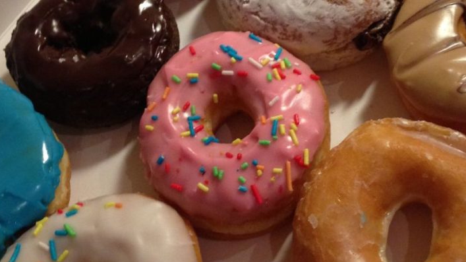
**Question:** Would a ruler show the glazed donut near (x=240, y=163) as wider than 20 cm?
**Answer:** No

